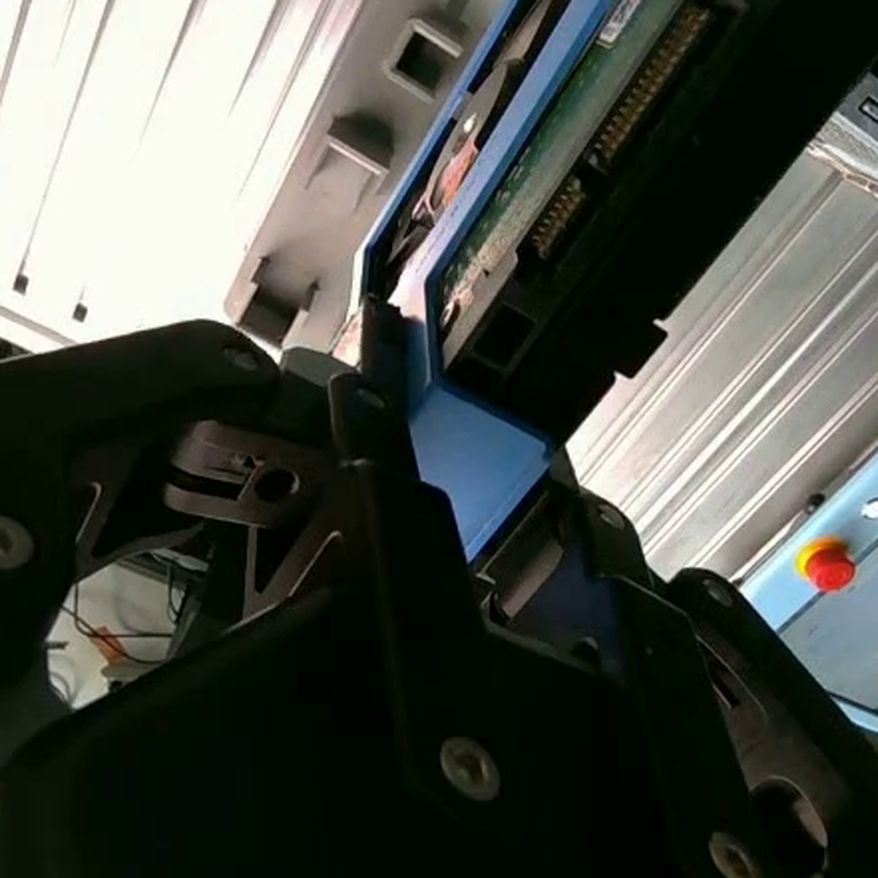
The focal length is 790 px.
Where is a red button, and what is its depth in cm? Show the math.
Pixel: (827, 562)
Opposite edges: (816, 540), (835, 591)
Apparent size = sqrt((835 - 816)**2 + (591 - 540)**2) = 54 px
Physical size ~ 3.5 cm
Depth = focal length * physical size / apparent size = 790 * 3.5 / 54 = 51.2 cm
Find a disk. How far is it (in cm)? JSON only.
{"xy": [554, 162], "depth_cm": 12.4}
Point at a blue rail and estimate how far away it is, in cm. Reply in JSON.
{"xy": [484, 460], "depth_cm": 12.9}
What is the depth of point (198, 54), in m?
0.42
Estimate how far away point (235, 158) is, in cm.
45.4
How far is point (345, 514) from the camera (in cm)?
9.4
